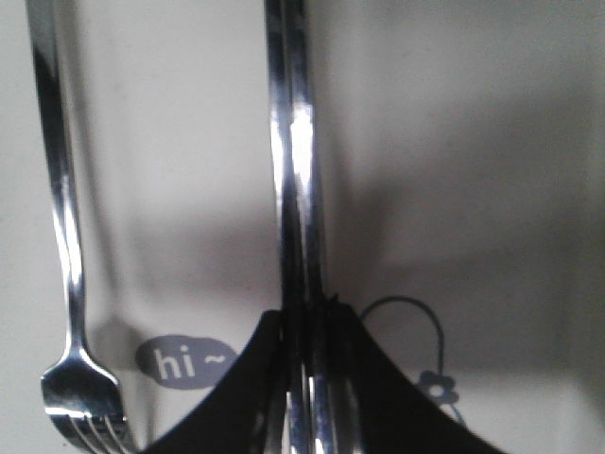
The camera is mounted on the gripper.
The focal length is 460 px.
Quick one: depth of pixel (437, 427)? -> Roughly 6.6 centimeters.
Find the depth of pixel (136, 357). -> Around 14.1 centimeters.
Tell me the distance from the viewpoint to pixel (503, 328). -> Roughly 12.2 centimeters from the viewpoint.
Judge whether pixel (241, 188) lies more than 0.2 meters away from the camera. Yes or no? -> No.
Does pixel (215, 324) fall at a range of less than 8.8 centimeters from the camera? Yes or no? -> No.
